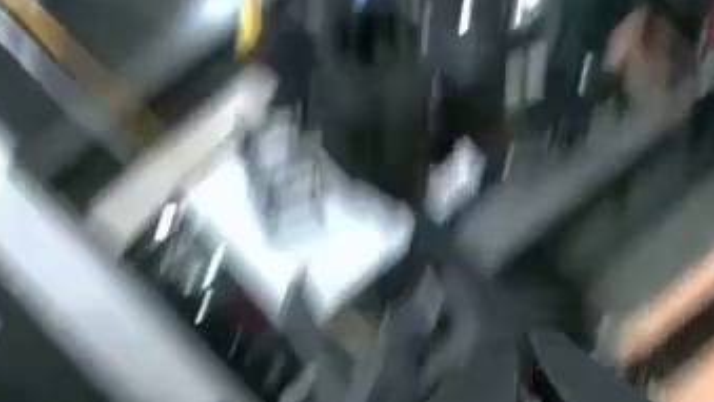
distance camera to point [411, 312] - 135 centimetres.
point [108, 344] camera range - 354 centimetres.
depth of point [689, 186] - 332 centimetres.
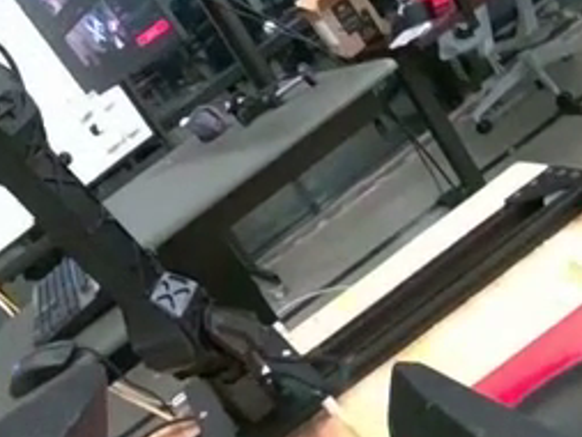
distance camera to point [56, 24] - 131 centimetres.
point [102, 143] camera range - 319 centimetres.
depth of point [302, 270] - 342 centimetres.
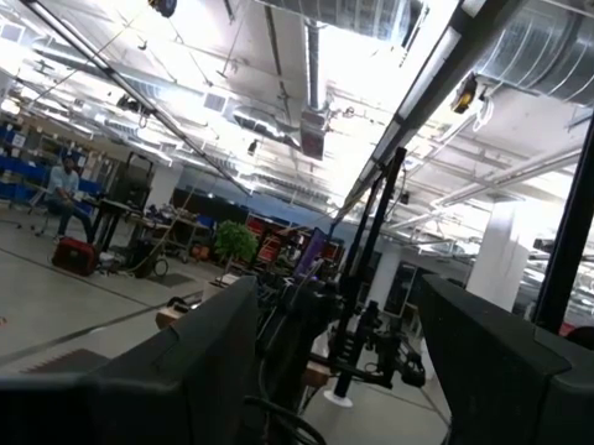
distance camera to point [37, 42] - 473 centimetres.
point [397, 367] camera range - 169 centimetres.
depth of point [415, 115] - 249 centimetres.
